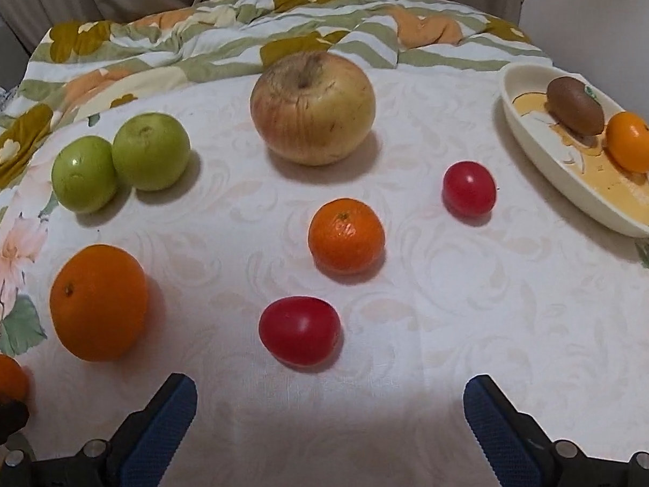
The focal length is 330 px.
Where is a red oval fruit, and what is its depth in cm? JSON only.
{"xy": [299, 328], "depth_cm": 13.1}
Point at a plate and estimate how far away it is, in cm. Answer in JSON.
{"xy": [573, 180], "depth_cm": 15.1}
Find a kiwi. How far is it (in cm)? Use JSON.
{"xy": [573, 105], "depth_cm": 18.6}
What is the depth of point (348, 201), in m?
0.151
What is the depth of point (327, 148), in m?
0.165
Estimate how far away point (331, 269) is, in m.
0.156
